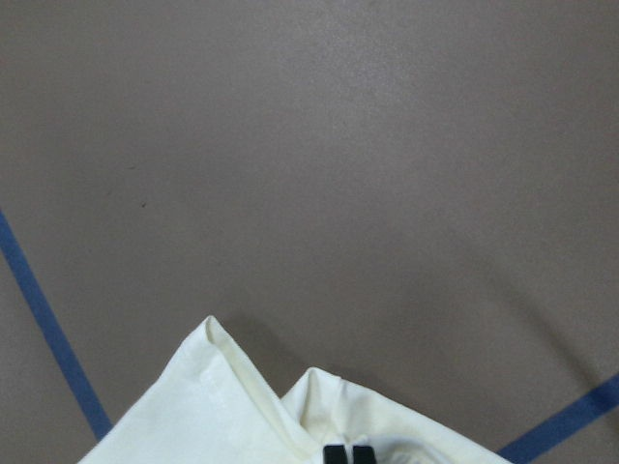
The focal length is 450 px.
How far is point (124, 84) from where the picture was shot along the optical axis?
241 mm

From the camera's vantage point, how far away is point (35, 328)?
231 mm

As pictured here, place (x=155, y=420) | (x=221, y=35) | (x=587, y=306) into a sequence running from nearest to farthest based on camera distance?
1. (x=587, y=306)
2. (x=155, y=420)
3. (x=221, y=35)

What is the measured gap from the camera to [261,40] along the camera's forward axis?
23.0cm

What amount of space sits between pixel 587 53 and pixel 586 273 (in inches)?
3.88

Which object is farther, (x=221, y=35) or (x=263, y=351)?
(x=221, y=35)

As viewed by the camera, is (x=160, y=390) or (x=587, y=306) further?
(x=160, y=390)

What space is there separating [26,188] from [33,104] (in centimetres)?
4.8

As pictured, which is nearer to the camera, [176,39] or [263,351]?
[263,351]

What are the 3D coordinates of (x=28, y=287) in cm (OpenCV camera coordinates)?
(-14.9, 3.0, 23.5)

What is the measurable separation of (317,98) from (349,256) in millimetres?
80

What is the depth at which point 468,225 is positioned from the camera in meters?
0.20

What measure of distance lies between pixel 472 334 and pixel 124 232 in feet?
0.57

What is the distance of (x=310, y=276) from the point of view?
20.9 centimetres

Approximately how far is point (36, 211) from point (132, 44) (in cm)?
10.4

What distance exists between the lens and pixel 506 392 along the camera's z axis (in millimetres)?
187

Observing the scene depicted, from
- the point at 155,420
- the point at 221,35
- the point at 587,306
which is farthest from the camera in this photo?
the point at 221,35

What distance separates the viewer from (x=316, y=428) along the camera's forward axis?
0.19 m

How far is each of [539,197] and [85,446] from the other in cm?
24.3

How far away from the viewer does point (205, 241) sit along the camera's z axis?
0.22 metres

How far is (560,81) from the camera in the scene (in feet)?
0.66

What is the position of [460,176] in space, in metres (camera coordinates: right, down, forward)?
(0.068, -0.025, 0.203)

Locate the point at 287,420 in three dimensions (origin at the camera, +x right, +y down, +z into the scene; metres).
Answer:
(-0.010, 0.080, 0.189)
